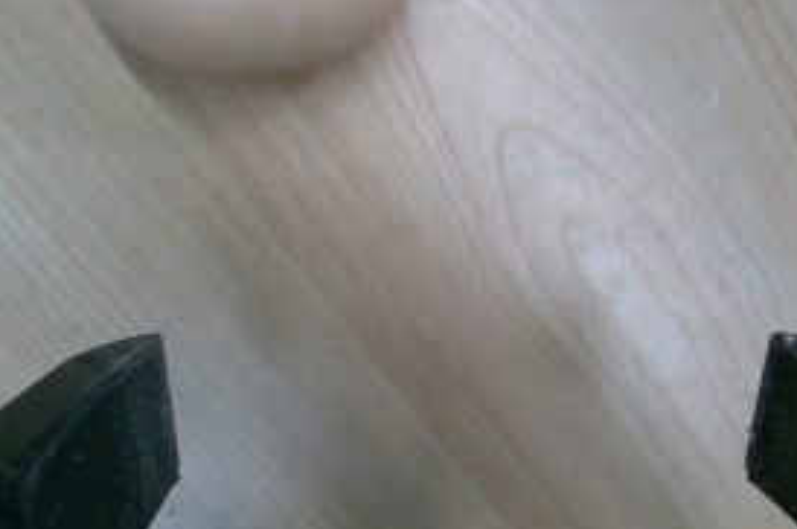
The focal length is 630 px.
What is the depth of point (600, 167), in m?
0.121
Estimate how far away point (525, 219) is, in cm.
12.2
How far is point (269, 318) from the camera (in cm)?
12.2
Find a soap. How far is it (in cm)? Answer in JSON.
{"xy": [245, 24], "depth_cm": 10.4}
